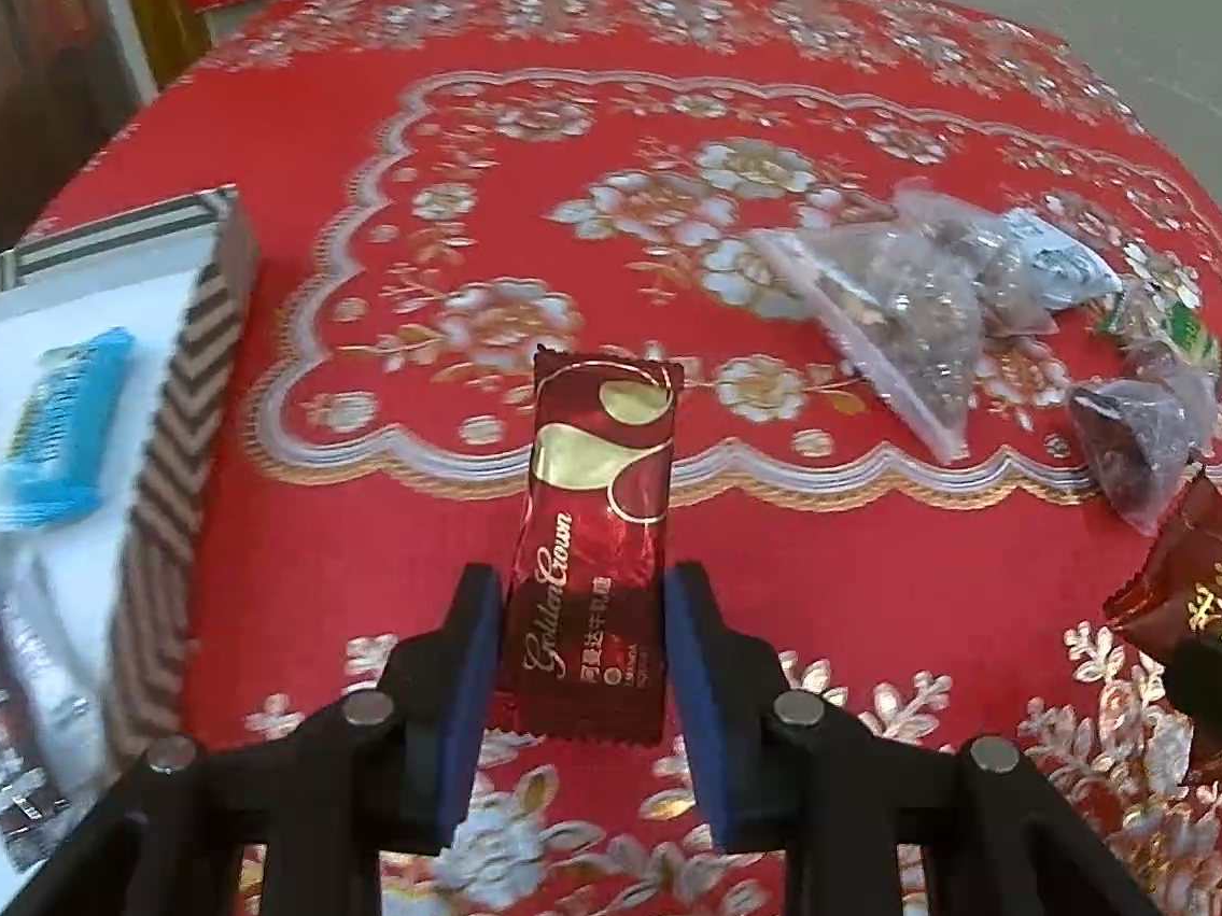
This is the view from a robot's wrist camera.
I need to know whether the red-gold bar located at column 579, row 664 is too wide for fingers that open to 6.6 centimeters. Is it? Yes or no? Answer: No
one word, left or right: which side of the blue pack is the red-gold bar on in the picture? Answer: Right
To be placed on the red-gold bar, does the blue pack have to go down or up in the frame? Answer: Down
